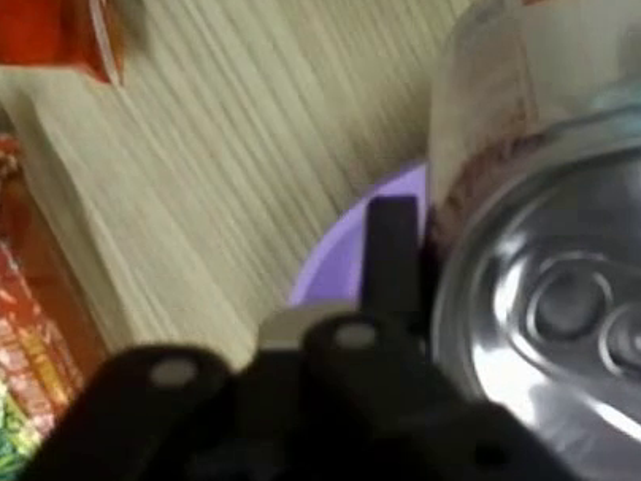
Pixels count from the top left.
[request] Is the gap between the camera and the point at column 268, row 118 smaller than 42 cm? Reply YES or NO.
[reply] YES.
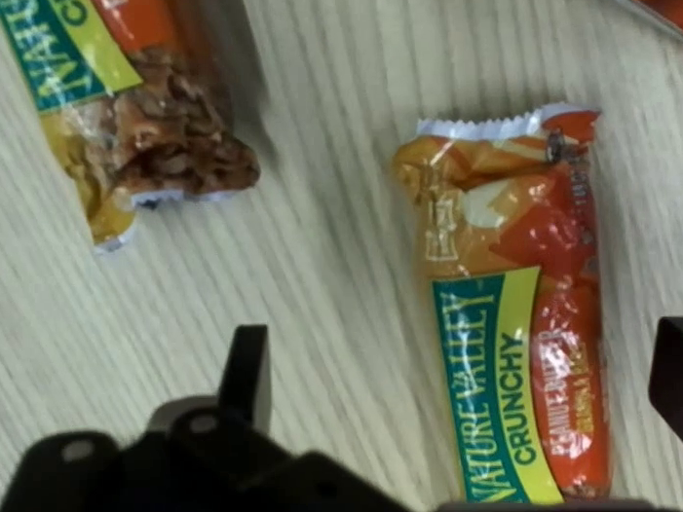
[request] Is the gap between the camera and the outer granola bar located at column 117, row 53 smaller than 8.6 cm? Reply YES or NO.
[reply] NO.
